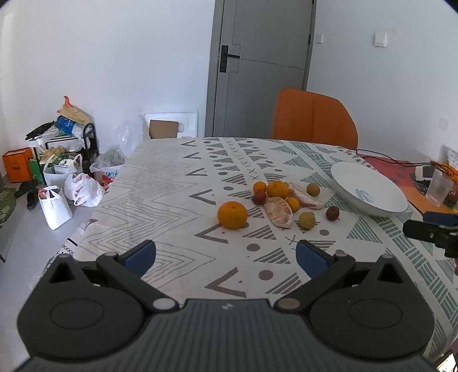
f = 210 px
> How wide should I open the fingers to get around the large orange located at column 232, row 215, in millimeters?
43 mm.
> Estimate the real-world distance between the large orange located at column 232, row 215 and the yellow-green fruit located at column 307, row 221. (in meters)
0.12 m.
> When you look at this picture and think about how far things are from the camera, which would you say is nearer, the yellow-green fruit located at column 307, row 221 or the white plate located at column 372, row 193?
The yellow-green fruit.
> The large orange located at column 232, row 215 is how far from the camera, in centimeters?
30 cm.
